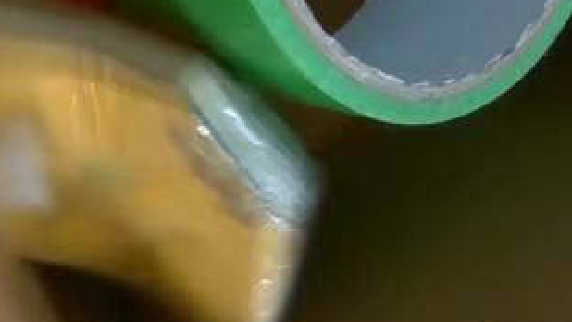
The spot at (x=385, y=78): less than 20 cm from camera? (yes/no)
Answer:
Yes.
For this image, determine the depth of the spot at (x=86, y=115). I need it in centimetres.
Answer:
About 11 cm.
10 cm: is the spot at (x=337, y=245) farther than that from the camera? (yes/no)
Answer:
Yes.
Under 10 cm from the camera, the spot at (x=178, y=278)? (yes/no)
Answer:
No.
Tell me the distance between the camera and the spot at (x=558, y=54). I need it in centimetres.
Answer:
About 17 cm.
